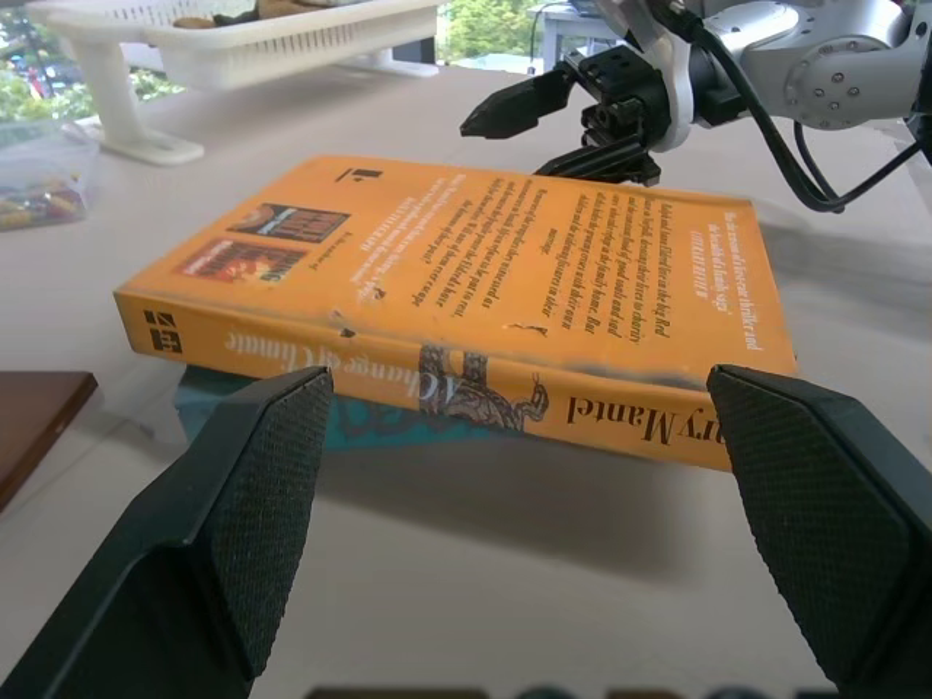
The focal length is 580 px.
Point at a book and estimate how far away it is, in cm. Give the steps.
Location: (545, 306)
Edges: (181, 244), (790, 344)
Span in the image = √((790 - 181)² + (344 - 244)²) = 617 px
Actual span ≈ 22.4 cm
Distance from the camera = focal length · actual span / span in the image = 580 · 22.4 / 617 = 21.1 cm
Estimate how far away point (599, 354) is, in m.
0.17
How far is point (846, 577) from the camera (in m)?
0.07
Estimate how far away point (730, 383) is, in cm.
9.4
